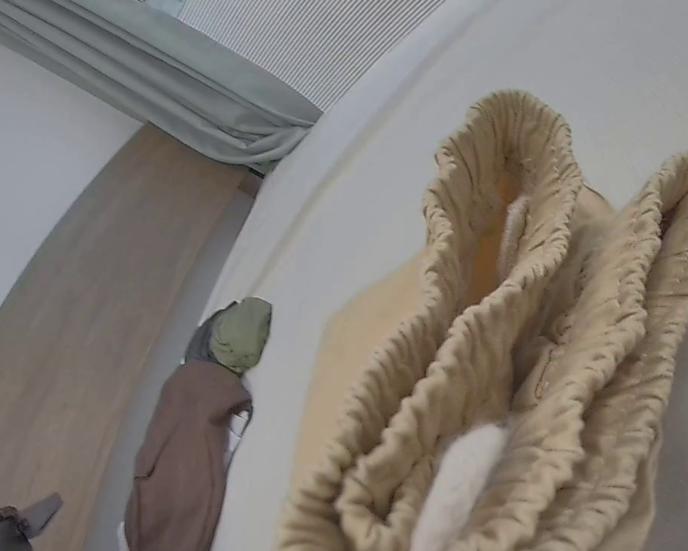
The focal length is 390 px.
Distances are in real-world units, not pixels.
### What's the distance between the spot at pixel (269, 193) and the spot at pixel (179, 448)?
80.1 cm

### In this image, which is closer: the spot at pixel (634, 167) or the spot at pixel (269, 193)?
the spot at pixel (634, 167)

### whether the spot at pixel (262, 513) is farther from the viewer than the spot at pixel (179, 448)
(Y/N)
N

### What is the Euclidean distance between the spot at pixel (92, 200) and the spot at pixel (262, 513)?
111.0 cm

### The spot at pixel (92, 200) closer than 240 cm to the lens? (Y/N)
Y

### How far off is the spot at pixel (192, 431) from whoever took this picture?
44.1 cm

